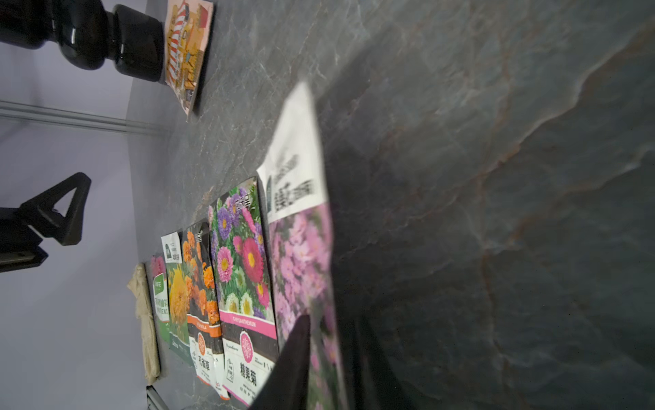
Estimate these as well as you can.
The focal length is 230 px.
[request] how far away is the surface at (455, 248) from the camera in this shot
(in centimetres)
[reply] 8.7 centimetres.
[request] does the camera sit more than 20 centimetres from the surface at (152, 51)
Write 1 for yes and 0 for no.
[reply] 1
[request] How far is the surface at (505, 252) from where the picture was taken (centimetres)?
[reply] 7.7 centimetres.
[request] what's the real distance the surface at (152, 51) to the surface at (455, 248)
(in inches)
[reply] 18.7 inches.
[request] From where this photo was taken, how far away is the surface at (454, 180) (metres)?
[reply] 0.087 metres.
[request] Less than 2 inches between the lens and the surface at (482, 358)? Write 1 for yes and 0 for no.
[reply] 0
